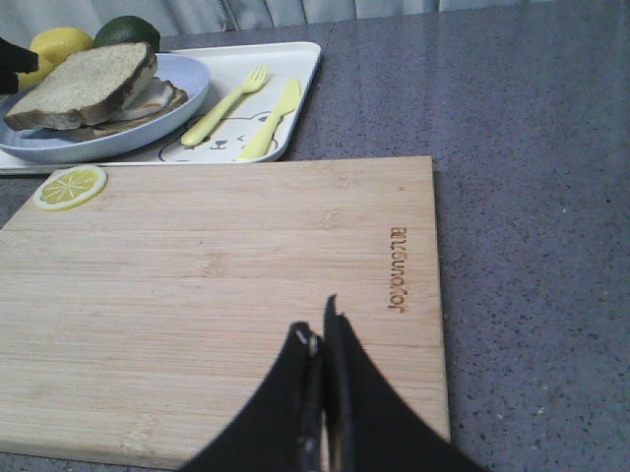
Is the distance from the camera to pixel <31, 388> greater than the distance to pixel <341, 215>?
No
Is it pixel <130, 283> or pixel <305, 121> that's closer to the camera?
Pixel <130, 283>
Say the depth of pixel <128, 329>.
280 mm
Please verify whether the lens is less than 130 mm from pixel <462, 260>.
No
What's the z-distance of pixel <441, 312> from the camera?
260 mm
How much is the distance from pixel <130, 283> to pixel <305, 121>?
240 mm
